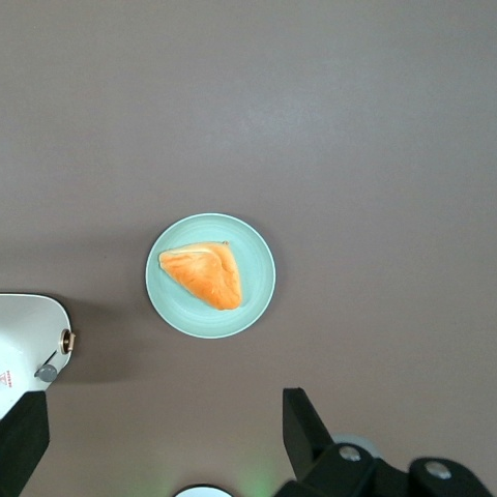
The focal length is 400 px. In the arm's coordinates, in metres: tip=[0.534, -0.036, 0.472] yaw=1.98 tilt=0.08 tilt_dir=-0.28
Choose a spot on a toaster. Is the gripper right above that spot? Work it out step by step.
Toaster: at (22, 335)
Spot straight below the gripper: (204, 225)
Offset right in the image: about -0.239 m
Offset up in the image: about -0.124 m
Image right, in the arm's axes = (cos(yaw), sin(yaw)) = (cos(1.98), sin(1.98)) = (-0.398, 0.917)
Image up, in the arm's axes = (-sin(yaw), cos(yaw)) = (-0.917, -0.398)
Move = offset right * image right + offset up * image up = -0.239 * (-0.398, 0.917) + (-0.124) * (-0.917, -0.398) = (0.209, -0.170) m
Goal = tip + move = (0.534, -0.036) + (0.209, -0.170) = (0.743, -0.206) m
Length of the move = sqrt(0.209^2 + (-0.170)^2) = 0.269 m
Lined up (within 0.02 m)? 0.269 >= 0.02, so no
